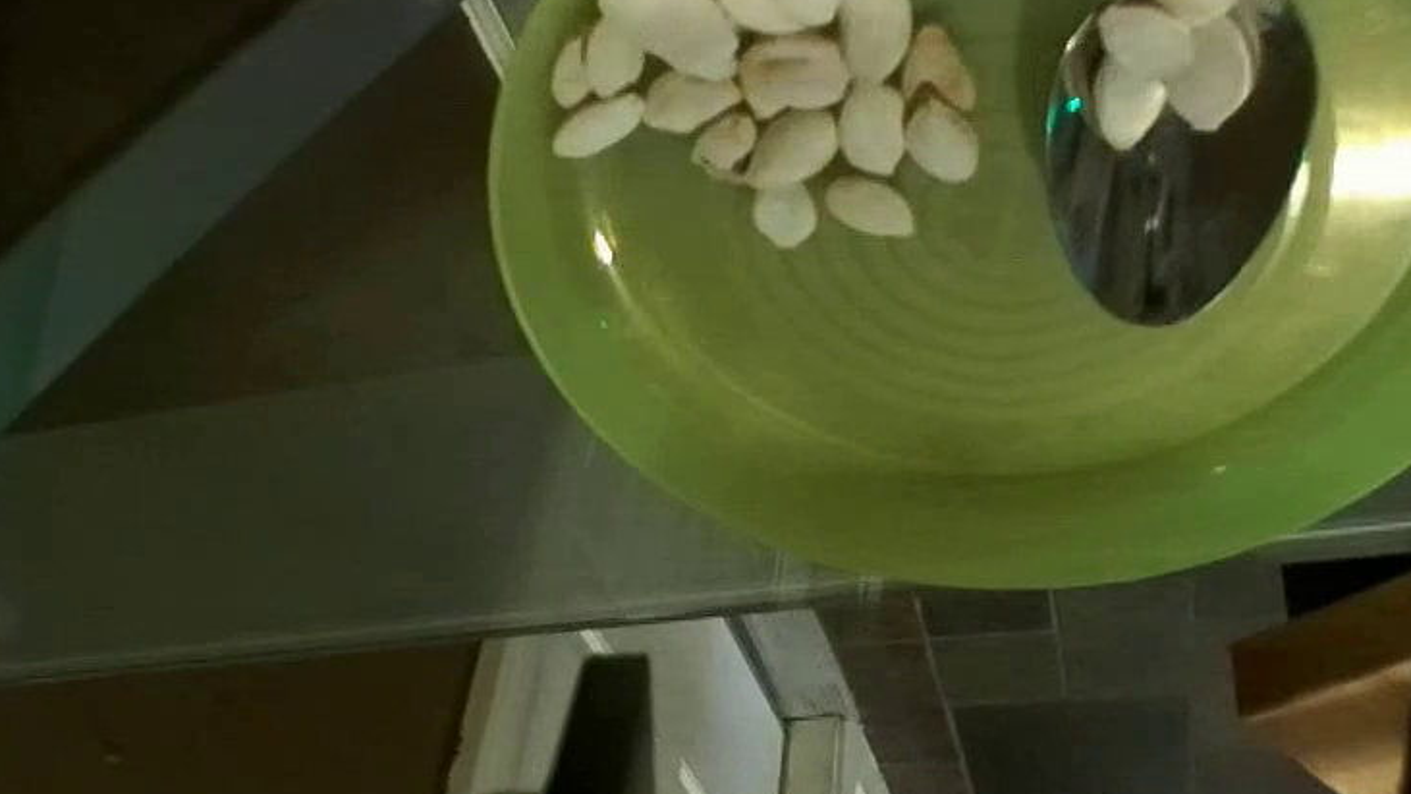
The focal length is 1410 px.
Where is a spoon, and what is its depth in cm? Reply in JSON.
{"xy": [1170, 207], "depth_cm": 24.1}
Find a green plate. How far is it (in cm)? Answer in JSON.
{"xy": [879, 395], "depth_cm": 30.1}
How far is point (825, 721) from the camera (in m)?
1.829
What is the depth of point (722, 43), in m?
0.230
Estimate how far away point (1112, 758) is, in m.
1.849
